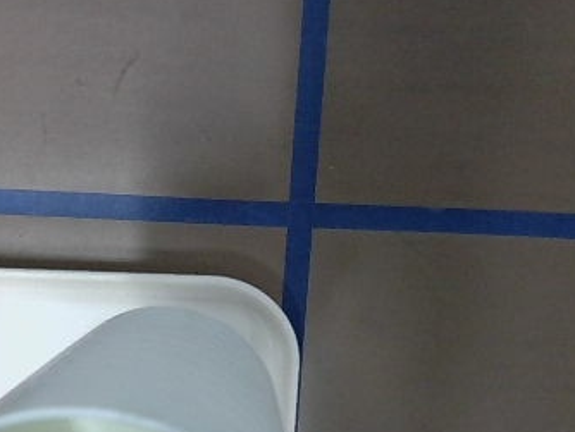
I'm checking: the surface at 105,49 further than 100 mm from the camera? Yep
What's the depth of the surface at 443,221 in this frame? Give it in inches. 12.6 in
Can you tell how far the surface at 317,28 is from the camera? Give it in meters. 0.305 m
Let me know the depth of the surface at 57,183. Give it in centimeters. 30.5 cm
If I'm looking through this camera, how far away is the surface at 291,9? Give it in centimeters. 30.3 cm
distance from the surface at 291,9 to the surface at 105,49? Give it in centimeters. 7.1 cm
